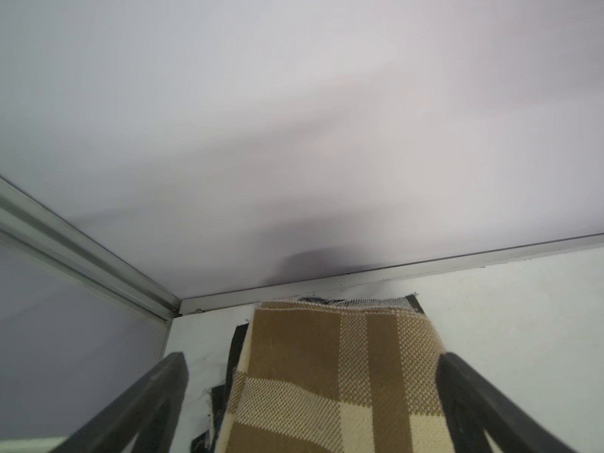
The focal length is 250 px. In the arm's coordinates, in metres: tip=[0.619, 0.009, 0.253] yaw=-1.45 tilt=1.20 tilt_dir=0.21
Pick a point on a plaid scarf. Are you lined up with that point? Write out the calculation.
Plaid scarf: at (331, 372)
Where the gripper would land if lowered vertically: (352, 410)
Gap right in the picture ≈ -0.015 m
Gap up in the picture ≈ 0.024 m
Picture right, in the arm's axes = (cos(yaw), sin(yaw)) = (cos(-1.45), sin(-1.45)) = (0.121, -0.993)
Picture up, in the arm's axes = (-sin(yaw), cos(yaw)) = (0.993, 0.121)
Move = gap right × picture right + gap up × picture up = -0.015 × (0.121, -0.993) + 0.024 × (0.993, 0.121) = (0.022, 0.018) m
Target = tip + move = (0.619, 0.009) + (0.022, 0.018) = (0.641, 0.027) m
Distance to move = √(0.022² + 0.018²) = 0.028 m
Lined up (within 0.02 m)? 0.028 ≥ 0.02, so no
